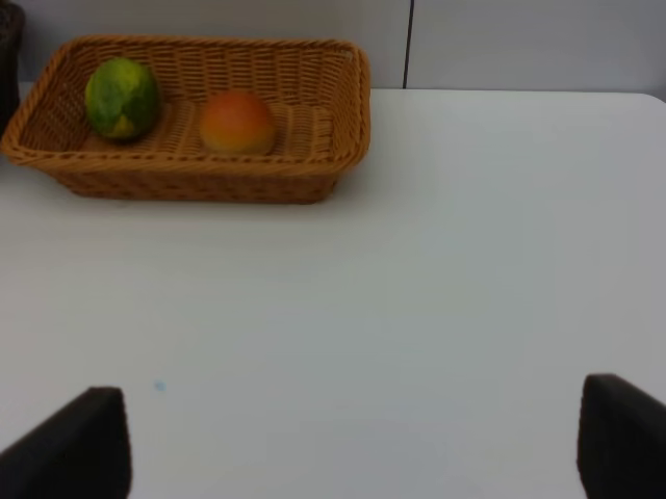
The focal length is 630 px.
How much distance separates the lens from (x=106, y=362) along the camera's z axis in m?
0.450

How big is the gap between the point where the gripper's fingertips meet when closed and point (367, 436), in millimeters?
310

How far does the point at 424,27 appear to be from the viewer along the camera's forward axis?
647 millimetres

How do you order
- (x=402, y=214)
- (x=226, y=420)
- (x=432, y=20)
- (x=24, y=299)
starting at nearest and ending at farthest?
(x=226, y=420) → (x=24, y=299) → (x=402, y=214) → (x=432, y=20)

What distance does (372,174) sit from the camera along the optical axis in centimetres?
59.9

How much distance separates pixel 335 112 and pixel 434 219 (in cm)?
16.4

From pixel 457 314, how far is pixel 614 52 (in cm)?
36.9

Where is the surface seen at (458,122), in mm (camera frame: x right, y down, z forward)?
(127, -133, 658)

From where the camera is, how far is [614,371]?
455 mm

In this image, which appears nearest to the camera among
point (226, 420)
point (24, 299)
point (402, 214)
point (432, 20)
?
point (226, 420)

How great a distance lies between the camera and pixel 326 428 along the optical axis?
0.419 m

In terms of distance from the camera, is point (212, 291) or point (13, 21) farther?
point (13, 21)

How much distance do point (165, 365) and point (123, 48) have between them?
342mm

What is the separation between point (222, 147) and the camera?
563mm

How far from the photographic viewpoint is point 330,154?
23.80 inches

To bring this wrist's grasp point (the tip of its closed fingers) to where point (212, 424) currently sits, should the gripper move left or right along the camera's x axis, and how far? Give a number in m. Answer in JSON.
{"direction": "left", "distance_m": 0.083}

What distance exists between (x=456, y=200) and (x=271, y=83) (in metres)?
0.230

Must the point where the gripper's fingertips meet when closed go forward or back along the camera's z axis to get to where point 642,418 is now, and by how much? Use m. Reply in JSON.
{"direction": "back", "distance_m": 0.022}

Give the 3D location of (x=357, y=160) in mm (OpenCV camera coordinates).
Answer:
(18, -73, 512)

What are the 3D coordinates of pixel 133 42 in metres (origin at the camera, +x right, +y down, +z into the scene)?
(-0.196, -0.203, 0.623)

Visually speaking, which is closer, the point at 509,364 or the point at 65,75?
the point at 509,364

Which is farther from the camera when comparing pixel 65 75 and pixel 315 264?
pixel 65 75

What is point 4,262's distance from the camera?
0.511 m

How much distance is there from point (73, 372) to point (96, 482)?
1.212ft

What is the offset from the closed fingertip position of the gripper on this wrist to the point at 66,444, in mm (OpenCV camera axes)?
(-43, -1, -24)

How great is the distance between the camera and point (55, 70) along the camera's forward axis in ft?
1.925

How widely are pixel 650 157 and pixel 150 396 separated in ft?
1.680
